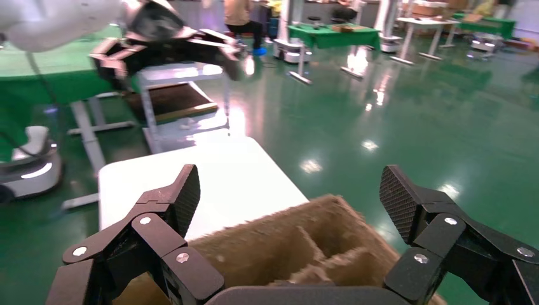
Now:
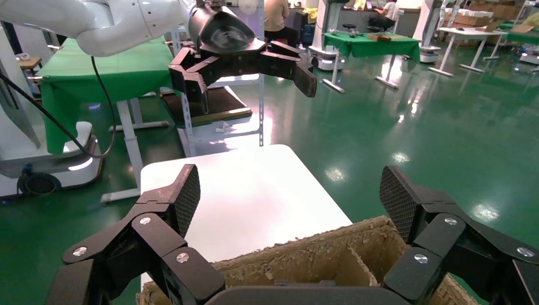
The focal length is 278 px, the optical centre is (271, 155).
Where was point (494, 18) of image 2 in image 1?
[448, 8]
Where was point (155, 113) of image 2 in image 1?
[119, 114]
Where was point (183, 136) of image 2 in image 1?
[148, 136]
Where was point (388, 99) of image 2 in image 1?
[355, 89]
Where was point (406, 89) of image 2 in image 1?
[371, 78]
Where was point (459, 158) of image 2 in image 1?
[422, 141]
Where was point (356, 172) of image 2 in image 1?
[329, 162]
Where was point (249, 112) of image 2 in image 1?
[215, 107]
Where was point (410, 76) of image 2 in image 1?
[374, 66]
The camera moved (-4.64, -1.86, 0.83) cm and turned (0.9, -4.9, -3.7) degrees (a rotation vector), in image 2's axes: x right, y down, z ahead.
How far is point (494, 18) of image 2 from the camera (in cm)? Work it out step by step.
Same point in image 1: (448, 8)
Lens distortion: small
Corrected for the turn = (448, 8) rotated by (-0.9, 4.9, 3.7) degrees = (492, 18)
Parallax in x = 492 − 494 = -2 px, too small to triangulate
Depth by eye ≈ 585.1 cm
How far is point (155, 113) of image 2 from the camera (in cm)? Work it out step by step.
Same point in image 1: (119, 114)
Lens distortion: small
Corrected for the turn = (119, 114) rotated by (-0.9, 4.9, 3.7) degrees = (152, 111)
Parallax in x = 152 − 155 = -3 px, too small to triangulate
Depth by eye ≈ 272.1 cm
